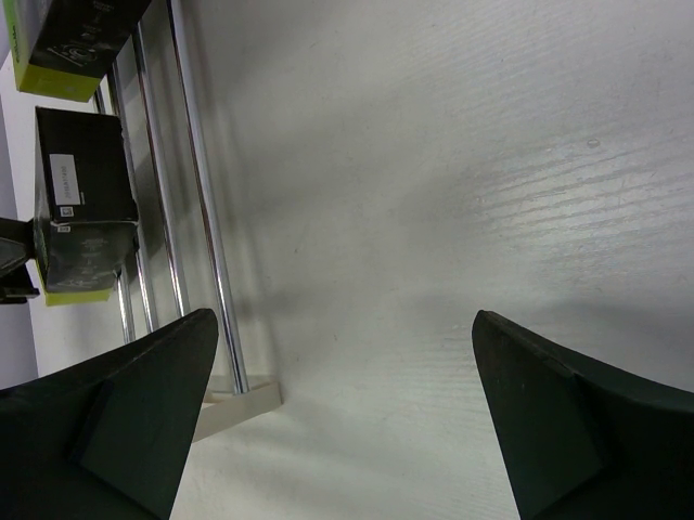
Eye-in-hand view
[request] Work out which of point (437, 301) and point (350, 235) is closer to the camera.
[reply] point (437, 301)
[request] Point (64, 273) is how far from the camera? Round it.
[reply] 34 centimeters
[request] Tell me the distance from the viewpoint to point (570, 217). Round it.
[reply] 16 centimeters
